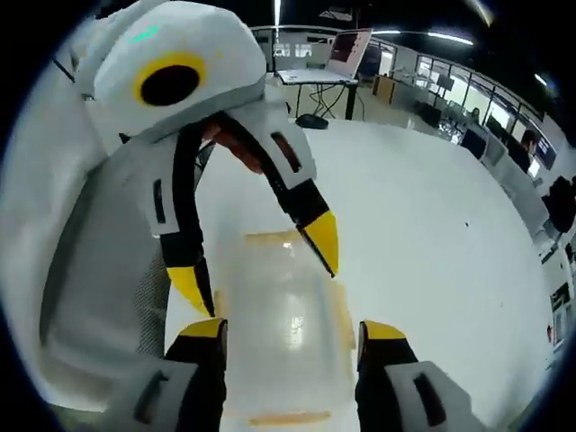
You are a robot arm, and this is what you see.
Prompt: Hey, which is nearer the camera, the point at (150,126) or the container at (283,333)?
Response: the point at (150,126)

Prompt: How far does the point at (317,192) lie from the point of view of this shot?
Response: 10.9 centimeters

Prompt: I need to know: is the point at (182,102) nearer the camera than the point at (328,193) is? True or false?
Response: true

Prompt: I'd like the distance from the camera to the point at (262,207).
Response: 31.6 centimeters

